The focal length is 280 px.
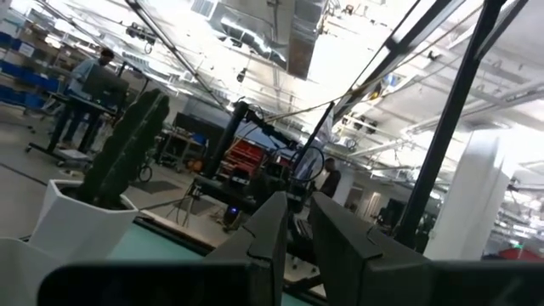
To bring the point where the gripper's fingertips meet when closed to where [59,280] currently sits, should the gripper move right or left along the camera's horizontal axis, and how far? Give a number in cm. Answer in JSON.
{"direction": "left", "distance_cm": 3.8}

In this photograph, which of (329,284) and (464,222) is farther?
(464,222)

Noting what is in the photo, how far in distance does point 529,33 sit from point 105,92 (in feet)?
16.518

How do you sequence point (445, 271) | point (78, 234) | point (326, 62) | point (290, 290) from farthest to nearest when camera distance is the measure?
point (326, 62) → point (290, 290) → point (78, 234) → point (445, 271)

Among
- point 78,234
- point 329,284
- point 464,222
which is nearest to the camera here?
point 329,284

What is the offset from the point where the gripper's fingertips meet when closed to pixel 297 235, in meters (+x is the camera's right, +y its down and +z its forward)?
(0.087, 0.311, 1.038)

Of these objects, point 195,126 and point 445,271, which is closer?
point 445,271

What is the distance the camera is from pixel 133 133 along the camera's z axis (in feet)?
1.483

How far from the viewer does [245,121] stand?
4.205ft

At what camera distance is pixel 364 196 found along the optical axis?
16.883 feet

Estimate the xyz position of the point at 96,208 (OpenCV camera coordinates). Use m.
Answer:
(-0.272, 0.081, 0.417)

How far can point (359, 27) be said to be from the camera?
10.617 ft

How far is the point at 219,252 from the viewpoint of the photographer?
62 millimetres

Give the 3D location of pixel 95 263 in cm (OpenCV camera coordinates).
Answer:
(-2.3, 1.4, 3.5)

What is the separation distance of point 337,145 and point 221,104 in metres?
2.379

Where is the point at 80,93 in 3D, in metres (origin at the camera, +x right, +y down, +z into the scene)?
(-2.703, -0.874, 3.795)

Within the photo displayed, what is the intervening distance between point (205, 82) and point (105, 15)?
2.011 m

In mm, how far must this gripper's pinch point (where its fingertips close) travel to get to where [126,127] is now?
432

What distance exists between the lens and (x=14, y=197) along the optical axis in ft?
7.935

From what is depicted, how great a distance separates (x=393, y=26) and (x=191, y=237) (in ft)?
10.442

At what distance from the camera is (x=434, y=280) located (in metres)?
0.037

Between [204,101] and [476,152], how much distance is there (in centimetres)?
450.6

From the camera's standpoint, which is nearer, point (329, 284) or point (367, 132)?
point (329, 284)

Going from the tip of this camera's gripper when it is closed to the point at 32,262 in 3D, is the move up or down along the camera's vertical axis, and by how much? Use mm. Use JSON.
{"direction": "down", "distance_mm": 120}

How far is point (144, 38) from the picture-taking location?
5025mm

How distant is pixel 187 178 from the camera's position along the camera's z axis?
538.1 cm

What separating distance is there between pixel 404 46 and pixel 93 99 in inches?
160.23
